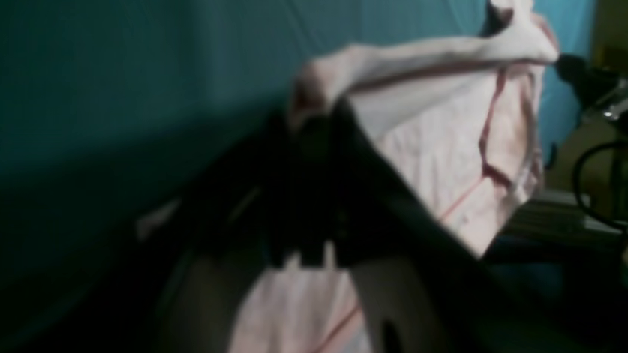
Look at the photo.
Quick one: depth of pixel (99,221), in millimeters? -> 157 mm
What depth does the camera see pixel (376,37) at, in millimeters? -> 282 mm
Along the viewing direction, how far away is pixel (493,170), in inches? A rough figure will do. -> 21 in
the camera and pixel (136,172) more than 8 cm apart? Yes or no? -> yes
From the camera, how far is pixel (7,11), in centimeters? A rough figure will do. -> 12 cm
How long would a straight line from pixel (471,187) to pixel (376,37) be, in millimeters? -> 262 mm
